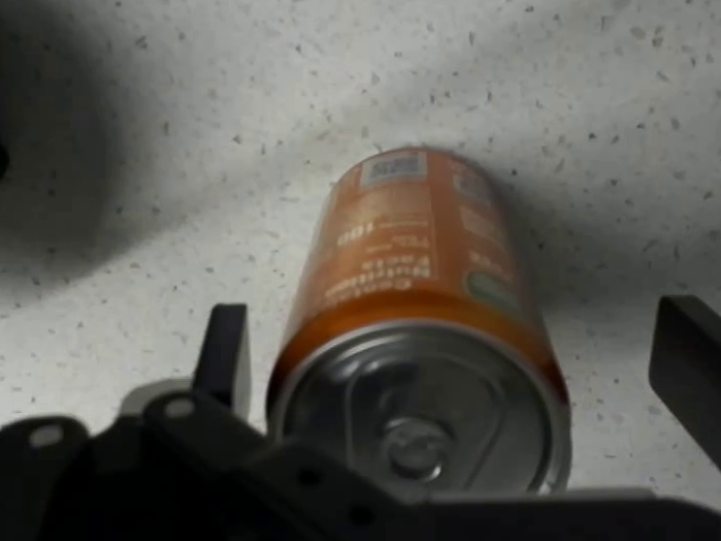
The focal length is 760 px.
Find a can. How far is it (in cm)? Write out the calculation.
Pixel: (415, 388)
Endpoints: (286, 329), (541, 319)
Apparent span = √((541 - 286)² + (329 - 319)²) = 255 px
True span ≈ 5.0 cm
Distance = focal length × true span / apparent span = 760 × 5.0 / 255 = 14.9 cm
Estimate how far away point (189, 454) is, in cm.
10.5
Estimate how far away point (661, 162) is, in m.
0.21
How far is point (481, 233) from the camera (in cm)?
16.8
